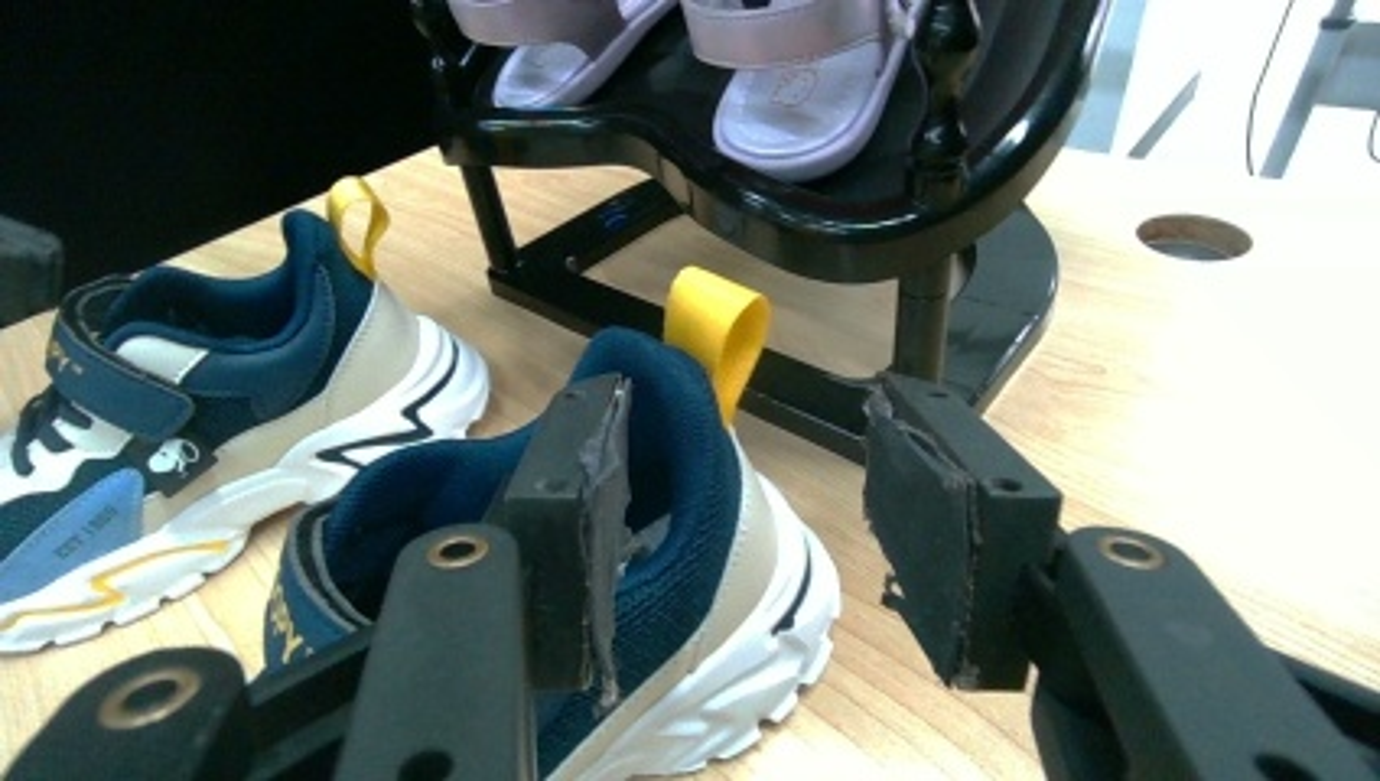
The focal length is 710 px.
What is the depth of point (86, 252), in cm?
52.0
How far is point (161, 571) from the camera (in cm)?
25.4
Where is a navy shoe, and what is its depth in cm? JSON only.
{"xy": [242, 385], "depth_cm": 24.1}
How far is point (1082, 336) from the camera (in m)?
0.309
